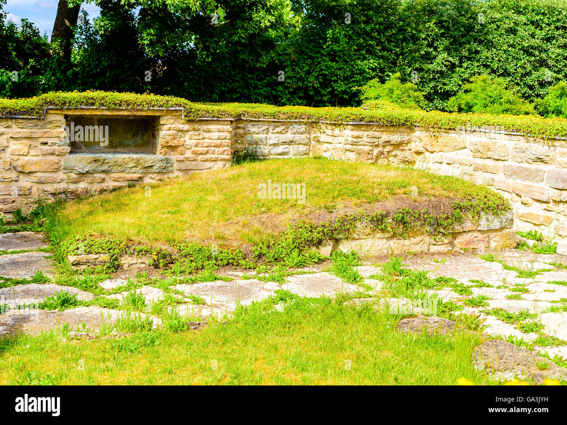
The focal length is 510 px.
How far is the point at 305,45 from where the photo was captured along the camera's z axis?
14.1 metres

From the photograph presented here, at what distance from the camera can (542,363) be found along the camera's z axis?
3733 millimetres

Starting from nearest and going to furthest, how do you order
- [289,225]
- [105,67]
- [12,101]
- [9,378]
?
[9,378]
[289,225]
[12,101]
[105,67]

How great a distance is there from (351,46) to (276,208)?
8.37 metres

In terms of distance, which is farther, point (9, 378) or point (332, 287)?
point (332, 287)

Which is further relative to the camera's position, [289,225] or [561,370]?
[289,225]

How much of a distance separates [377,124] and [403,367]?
6.82 metres

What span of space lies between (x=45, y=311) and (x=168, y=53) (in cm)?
907

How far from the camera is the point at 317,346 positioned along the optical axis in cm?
409

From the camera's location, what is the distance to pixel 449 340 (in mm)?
4134

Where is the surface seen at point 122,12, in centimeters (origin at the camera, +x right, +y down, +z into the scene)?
(-356, -443, 1129)

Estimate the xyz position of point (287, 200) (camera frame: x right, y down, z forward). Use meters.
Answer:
(0.06, -0.17, 7.55)

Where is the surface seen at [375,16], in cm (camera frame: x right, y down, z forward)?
(257, -550, 1431)

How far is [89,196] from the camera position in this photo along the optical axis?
27.7 feet

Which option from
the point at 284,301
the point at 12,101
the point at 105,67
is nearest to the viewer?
the point at 284,301

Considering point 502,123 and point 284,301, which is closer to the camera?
point 284,301

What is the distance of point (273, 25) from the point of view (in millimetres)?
11640

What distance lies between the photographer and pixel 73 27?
12.7 m

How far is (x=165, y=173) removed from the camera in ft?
29.2

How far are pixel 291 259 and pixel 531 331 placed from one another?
2831mm

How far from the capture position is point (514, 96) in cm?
1167

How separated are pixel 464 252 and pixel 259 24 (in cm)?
695

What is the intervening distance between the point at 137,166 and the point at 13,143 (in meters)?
1.90
